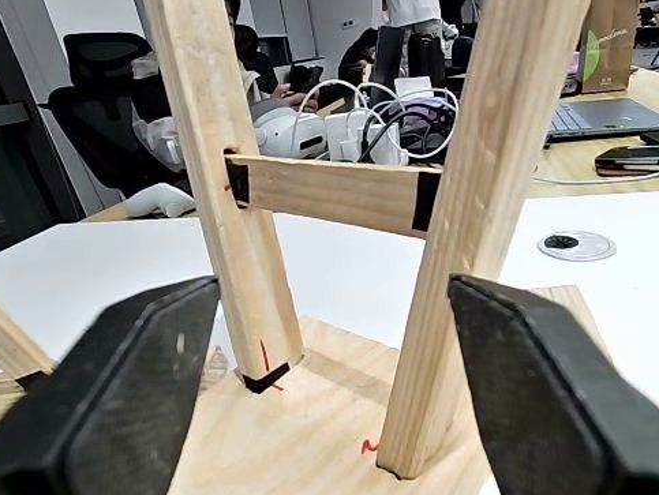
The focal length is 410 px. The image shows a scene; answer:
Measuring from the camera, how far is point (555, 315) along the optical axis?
0.069 meters

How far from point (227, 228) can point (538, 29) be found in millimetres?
150

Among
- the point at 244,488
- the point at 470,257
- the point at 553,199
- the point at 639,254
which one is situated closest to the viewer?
the point at 470,257

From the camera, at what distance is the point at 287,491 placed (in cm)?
16.4

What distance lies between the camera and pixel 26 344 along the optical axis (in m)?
0.257

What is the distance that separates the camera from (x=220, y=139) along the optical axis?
0.202 metres

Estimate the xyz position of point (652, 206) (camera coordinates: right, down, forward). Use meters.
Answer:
(0.321, -0.040, 0.410)

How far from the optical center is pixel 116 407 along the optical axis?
0.197 feet

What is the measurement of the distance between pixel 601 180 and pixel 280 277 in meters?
0.472

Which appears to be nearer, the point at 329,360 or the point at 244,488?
the point at 244,488

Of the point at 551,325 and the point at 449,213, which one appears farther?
the point at 449,213

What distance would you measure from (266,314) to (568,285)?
231mm

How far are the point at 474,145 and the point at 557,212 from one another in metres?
0.366

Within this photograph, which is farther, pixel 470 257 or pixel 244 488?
pixel 244 488

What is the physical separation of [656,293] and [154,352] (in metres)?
0.337

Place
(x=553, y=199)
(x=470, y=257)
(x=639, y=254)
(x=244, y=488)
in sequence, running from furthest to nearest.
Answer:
(x=553, y=199) → (x=639, y=254) → (x=244, y=488) → (x=470, y=257)

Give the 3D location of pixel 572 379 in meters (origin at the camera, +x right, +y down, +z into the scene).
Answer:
(0.034, 0.018, 0.057)

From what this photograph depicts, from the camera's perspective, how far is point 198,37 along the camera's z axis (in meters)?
0.194

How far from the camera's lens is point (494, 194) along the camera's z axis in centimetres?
12.5

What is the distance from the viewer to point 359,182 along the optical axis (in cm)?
16.5

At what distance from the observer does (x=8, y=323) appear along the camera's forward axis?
0.251 metres

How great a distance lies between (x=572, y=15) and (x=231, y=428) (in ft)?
0.686

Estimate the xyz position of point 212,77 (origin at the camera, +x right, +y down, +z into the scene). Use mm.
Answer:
(-55, -80, 198)
